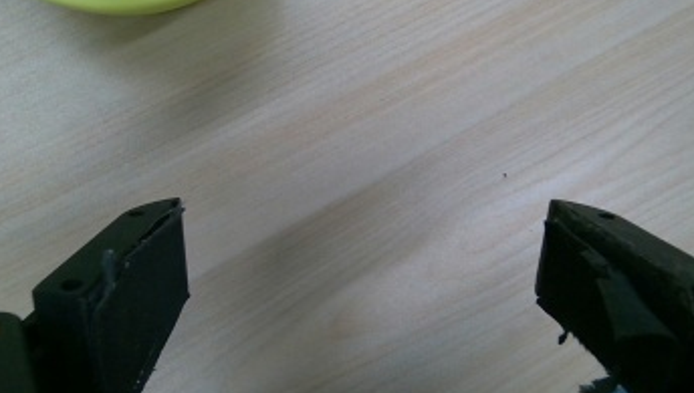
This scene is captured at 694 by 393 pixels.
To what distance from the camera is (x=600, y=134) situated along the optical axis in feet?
0.522

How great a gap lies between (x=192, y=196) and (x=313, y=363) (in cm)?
6.5

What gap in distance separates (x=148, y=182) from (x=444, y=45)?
0.106 metres

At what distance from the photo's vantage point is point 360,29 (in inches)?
5.64

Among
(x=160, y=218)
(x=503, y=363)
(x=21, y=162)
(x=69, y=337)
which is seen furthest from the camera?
(x=503, y=363)

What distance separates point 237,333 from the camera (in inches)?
5.30

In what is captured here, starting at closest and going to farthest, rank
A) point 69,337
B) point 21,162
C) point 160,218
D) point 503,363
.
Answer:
point 69,337 → point 160,218 → point 21,162 → point 503,363

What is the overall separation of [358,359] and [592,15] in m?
0.145

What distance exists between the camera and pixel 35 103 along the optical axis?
0.408ft

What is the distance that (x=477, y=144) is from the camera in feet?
0.493

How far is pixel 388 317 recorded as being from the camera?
144 millimetres

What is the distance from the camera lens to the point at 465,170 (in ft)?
0.490

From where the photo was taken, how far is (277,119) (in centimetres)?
13.8

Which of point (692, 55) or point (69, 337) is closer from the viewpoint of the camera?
point (69, 337)

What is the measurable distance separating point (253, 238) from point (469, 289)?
74mm

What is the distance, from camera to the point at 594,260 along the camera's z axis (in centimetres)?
8.0

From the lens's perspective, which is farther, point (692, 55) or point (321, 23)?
point (692, 55)

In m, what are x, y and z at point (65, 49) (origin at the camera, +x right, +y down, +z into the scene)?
(-0.084, -0.044, 0.126)

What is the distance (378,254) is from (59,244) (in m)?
0.098

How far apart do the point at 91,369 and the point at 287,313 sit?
8.0 centimetres

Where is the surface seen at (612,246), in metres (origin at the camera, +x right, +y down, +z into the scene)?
(0.046, 0.009, 0.079)

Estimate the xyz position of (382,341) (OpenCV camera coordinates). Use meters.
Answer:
(0.011, 0.047, 0.143)

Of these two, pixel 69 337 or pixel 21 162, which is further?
pixel 21 162
